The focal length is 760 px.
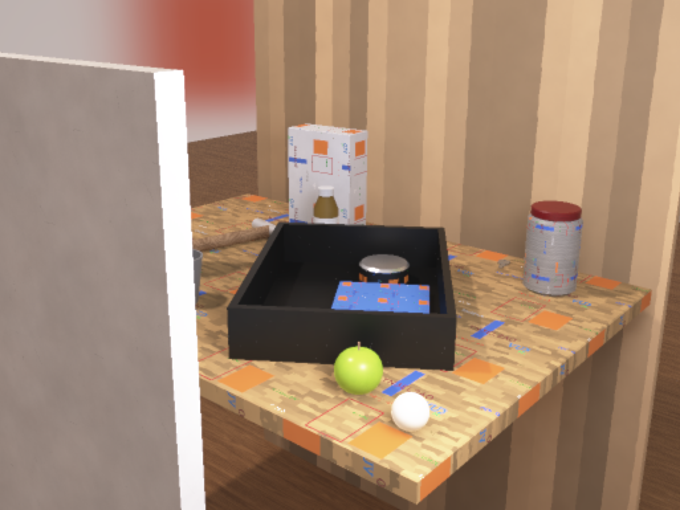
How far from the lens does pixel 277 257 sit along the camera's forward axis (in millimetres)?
1316

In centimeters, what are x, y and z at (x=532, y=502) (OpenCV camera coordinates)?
(40.0, 51.5, 160.9)

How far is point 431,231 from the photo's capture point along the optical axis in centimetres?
134.5

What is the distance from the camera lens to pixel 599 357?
1.426 metres

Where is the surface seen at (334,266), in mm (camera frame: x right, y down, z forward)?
(-10, 21, 1365)

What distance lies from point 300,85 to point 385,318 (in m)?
0.898

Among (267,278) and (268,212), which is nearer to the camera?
(267,278)

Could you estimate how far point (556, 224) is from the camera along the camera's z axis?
120.4 cm

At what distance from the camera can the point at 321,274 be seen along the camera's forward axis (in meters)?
1.326

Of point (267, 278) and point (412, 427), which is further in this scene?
point (267, 278)

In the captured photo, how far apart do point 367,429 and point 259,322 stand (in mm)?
224

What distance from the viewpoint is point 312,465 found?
203.1cm

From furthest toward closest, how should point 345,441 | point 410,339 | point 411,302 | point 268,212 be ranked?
point 268,212, point 411,302, point 410,339, point 345,441

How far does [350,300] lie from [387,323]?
0.642ft

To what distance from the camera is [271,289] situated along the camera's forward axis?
1259 mm

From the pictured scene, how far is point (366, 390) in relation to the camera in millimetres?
920

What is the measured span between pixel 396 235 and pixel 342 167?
193 mm
